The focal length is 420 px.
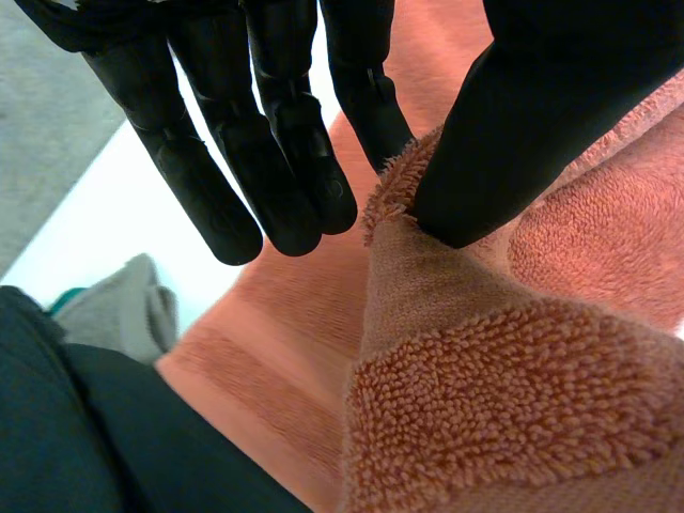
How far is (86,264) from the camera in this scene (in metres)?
0.442

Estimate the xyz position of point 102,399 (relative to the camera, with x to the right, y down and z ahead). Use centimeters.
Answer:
(-13.4, 7.8, 23.2)

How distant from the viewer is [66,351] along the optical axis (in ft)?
0.931

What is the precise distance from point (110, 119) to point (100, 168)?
7.3 cm

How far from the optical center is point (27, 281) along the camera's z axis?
484 millimetres

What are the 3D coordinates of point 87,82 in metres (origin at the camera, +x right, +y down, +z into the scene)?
(-0.316, -0.219, 0.513)

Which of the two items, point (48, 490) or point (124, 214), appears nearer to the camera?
point (48, 490)

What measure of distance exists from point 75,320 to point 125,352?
0.264 ft

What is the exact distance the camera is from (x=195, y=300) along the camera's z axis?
0.349 meters

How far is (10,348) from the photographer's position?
0.251 meters

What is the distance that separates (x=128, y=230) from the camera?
433 mm

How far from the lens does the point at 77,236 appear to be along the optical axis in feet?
1.563

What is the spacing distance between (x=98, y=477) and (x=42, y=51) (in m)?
0.498

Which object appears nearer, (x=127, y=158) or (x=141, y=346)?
(x=141, y=346)

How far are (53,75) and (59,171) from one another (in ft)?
0.371

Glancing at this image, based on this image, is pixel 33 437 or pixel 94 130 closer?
pixel 33 437

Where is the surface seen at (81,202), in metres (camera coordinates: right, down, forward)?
(-0.320, -0.071, 0.509)

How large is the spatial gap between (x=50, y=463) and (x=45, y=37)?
49.1 centimetres

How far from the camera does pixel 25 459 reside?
189 mm

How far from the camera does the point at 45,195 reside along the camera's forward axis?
1.713 feet

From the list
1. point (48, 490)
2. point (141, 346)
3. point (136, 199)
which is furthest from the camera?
point (136, 199)

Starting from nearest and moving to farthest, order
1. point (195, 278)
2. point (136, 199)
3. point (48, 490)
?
point (48, 490), point (195, 278), point (136, 199)

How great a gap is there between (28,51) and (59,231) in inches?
7.95
